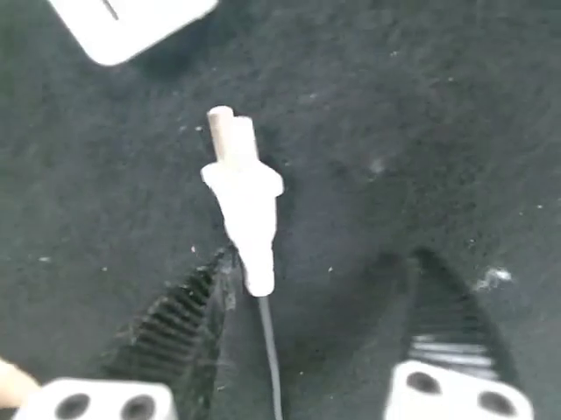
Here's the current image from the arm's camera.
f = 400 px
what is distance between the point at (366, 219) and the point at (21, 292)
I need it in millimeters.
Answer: I'd say 107 mm.
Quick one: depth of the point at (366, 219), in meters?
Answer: Estimated at 0.126 m.
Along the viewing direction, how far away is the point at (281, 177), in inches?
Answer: The camera is 4.6 in from the point at (281, 177).
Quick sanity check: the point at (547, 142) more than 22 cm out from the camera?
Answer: No
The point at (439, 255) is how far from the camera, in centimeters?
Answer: Its depth is about 13.6 cm.
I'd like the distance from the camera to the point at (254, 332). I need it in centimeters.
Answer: That's 13.6 cm.
